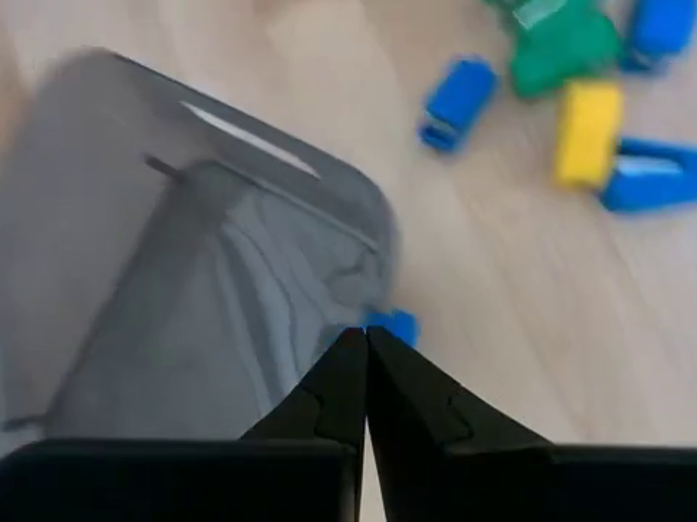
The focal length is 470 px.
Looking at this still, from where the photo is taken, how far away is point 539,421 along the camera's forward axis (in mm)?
193

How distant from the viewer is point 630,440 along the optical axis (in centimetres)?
18.7

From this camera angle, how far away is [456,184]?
0.210m

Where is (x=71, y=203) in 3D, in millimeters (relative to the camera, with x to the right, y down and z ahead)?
(-150, -31, 245)

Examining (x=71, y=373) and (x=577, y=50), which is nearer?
(x=577, y=50)

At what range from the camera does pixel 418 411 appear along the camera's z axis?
6.7 centimetres

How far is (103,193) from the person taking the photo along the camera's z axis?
0.242 meters

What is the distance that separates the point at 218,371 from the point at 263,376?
0.022m

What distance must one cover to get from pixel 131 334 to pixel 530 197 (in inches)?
7.79

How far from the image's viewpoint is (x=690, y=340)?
18.8 centimetres

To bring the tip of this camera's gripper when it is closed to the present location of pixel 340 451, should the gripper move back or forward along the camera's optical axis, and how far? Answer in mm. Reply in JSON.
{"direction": "back", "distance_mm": 75}

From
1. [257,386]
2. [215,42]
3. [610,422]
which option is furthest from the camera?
[215,42]

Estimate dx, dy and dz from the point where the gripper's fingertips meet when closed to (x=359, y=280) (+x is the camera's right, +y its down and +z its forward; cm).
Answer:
(0.2, -1.1, 10.4)

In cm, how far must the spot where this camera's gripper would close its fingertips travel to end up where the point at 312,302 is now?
10.8

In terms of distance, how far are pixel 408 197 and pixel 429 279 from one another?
3.8 cm

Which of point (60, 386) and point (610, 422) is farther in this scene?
point (60, 386)

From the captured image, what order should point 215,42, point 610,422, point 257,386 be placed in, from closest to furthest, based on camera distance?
point 610,422 → point 257,386 → point 215,42

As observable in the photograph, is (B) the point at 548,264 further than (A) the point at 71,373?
No

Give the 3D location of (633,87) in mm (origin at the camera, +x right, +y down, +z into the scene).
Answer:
(118, -72, 203)

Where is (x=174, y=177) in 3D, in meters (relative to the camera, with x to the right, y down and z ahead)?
(-0.088, -0.042, 0.234)

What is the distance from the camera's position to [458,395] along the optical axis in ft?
0.238

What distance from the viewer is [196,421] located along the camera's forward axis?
8.56 inches

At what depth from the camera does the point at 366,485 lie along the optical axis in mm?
202

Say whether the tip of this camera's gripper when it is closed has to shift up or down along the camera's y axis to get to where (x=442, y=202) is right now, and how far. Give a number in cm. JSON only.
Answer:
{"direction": "up", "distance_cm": 4.6}

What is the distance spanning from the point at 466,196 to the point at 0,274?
0.251 metres

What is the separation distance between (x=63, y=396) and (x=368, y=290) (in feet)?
0.550

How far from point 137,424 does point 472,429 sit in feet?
0.684
